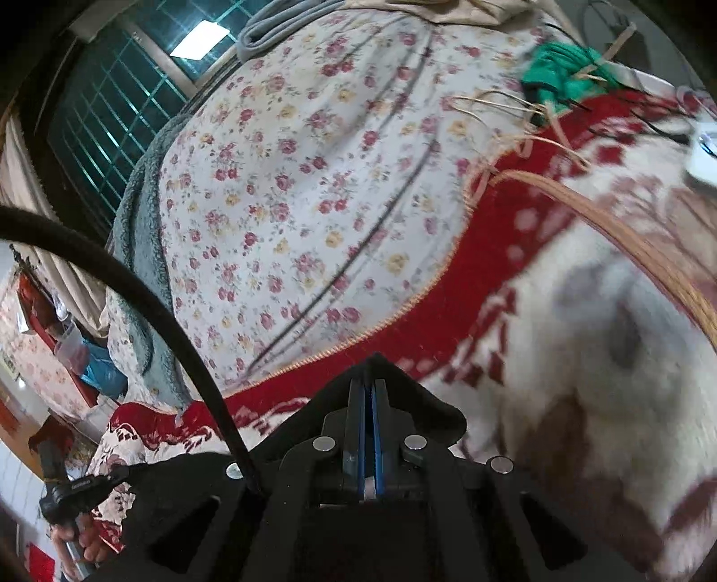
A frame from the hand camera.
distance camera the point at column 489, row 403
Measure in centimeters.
20.0 centimeters

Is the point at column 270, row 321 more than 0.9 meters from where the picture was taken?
Nope

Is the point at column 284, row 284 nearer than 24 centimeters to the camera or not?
Nope

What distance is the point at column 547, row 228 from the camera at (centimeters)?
14.5 centimeters

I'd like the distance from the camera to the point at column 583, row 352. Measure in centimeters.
10.4 centimeters

